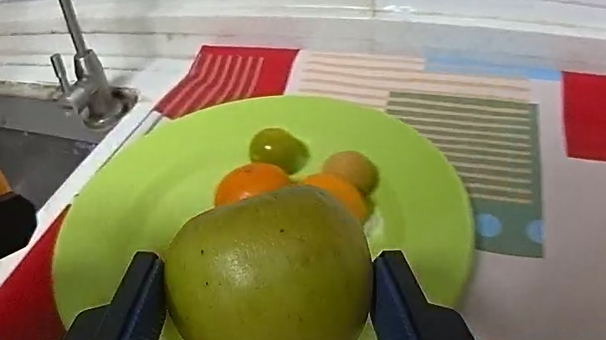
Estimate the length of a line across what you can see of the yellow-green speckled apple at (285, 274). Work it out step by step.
Real size ≈ 4.4 cm
Opposite edges: (167, 274), (371, 274)
Size in the image = 371 − 167 = 204 px
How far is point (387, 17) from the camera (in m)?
0.388
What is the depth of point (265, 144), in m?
0.305
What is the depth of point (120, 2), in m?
0.483
